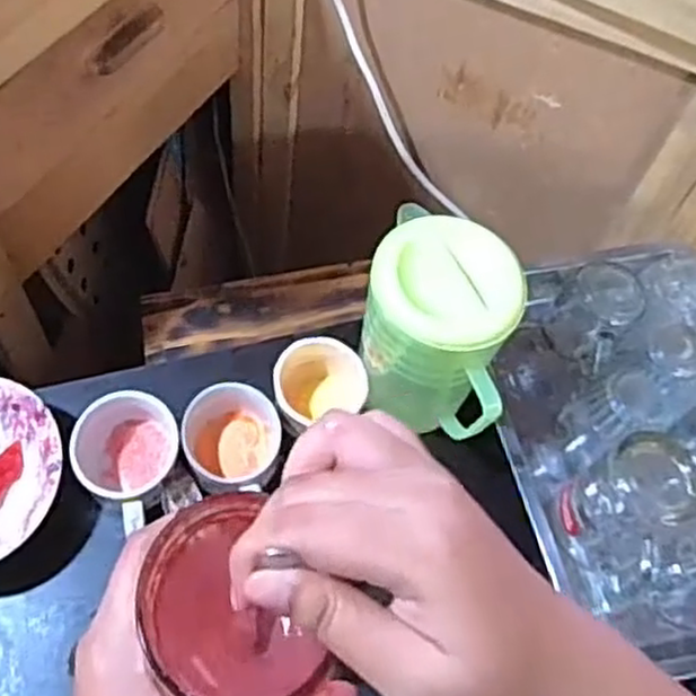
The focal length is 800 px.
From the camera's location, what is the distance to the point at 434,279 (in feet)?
1.935

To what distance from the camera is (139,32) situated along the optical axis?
720 mm

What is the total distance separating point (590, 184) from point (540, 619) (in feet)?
2.268

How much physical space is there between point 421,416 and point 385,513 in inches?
17.09

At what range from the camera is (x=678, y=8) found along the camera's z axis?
0.665 metres

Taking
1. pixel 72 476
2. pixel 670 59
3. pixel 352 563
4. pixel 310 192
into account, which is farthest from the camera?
pixel 310 192

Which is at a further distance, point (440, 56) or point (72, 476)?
point (440, 56)

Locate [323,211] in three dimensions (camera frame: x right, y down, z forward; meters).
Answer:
(-0.040, -0.210, 1.199)

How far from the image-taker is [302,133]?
1.072 m

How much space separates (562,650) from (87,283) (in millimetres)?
830

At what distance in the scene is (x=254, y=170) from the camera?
118.7 cm

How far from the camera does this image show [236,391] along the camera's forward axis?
2.294 ft

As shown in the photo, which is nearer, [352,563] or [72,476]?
[352,563]

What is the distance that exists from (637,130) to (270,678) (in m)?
0.678

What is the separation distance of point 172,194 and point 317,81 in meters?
0.236

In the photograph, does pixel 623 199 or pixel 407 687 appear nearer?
pixel 407 687

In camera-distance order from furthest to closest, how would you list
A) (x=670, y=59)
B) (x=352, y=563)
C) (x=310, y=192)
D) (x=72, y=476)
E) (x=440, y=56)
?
(x=310, y=192) → (x=440, y=56) → (x=670, y=59) → (x=72, y=476) → (x=352, y=563)

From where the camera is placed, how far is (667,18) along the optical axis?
0.677 meters

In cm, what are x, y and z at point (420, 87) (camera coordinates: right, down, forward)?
(8.3, -30.6, 91.4)

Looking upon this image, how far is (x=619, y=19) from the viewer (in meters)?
0.713

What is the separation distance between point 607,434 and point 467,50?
1.396 feet

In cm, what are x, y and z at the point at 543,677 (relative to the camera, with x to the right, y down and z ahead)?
(5.9, 10.1, 28.9)

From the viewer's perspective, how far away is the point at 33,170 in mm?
742
